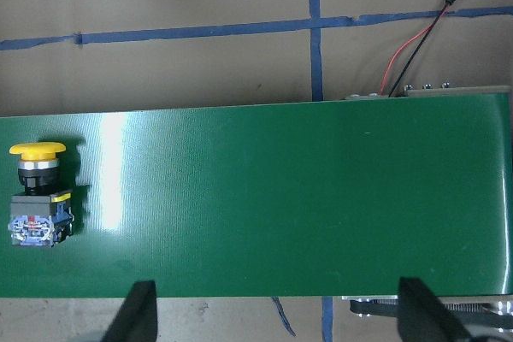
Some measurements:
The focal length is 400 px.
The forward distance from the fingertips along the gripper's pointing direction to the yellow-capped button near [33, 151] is 15.2 cm.
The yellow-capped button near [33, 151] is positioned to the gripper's left.
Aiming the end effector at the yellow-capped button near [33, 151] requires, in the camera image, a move up.
